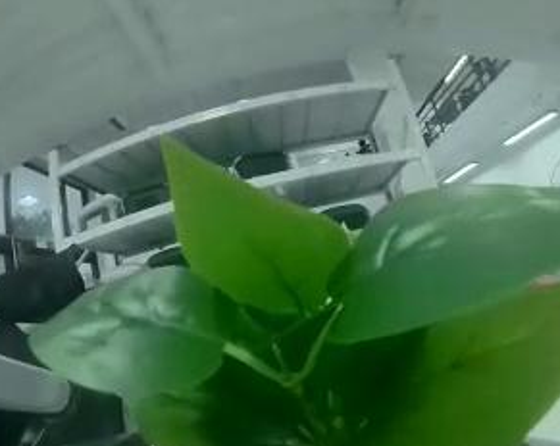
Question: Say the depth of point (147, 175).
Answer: 188 cm.

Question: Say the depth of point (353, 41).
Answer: 224 cm.

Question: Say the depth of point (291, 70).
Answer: 252 cm.

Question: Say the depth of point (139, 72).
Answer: 212 cm.

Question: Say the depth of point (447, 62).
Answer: 423 cm.

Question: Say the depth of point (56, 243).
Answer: 137 cm.

